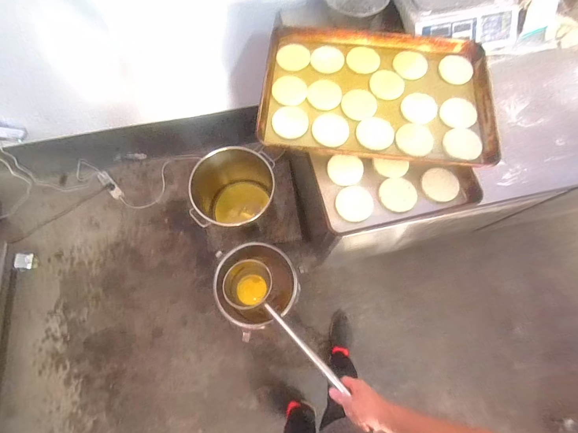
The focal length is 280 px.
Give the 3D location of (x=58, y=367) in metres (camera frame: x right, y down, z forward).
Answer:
(-1.084, 0.709, 1.335)

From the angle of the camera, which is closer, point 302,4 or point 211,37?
point 302,4

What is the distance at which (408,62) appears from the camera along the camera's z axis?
0.81 m

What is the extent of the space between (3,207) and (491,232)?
2.55 meters

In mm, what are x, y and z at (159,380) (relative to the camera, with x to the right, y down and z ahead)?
(-604, 765, 1320)

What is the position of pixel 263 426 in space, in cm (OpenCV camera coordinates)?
(-11.3, 93.6, 126.5)

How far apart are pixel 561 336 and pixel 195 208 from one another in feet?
6.06

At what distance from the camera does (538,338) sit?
137.8cm

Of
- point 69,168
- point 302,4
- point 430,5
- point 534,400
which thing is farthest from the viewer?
point 69,168

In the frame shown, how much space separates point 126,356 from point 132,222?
26.06 inches

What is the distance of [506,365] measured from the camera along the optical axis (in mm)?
1339

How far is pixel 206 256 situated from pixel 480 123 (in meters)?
1.27

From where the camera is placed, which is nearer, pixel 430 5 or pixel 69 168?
pixel 430 5

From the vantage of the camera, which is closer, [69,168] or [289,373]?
[289,373]

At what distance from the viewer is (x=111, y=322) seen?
1.38 m

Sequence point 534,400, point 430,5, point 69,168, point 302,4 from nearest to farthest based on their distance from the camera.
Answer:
point 430,5
point 302,4
point 534,400
point 69,168

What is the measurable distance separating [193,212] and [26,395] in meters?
1.15

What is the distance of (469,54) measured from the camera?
0.83m

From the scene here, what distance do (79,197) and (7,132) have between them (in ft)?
1.52

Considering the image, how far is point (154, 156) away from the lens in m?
1.67

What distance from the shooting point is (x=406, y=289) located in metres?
1.42

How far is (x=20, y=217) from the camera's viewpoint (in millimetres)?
1508

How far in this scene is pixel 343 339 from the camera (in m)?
1.33
